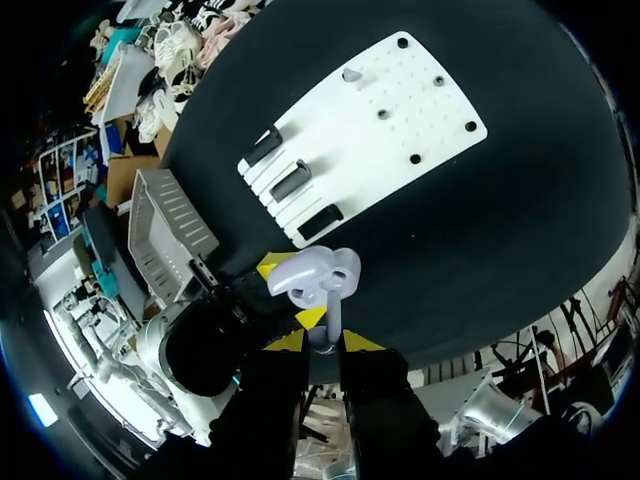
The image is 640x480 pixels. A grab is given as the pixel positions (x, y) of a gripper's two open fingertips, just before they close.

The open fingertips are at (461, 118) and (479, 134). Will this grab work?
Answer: Yes

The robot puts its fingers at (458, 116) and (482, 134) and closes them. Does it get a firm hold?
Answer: Yes

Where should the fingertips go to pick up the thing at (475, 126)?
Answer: [[459, 116], [481, 135]]

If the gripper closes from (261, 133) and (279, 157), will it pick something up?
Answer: Yes

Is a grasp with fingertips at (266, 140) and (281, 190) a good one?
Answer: No

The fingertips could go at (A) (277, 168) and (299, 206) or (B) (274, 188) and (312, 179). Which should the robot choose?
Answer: A

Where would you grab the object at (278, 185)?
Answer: [[287, 166], [307, 192]]

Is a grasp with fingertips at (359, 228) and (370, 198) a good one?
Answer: No

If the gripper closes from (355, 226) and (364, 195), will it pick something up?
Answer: No

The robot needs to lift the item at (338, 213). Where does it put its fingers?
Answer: [[336, 181], [345, 228]]

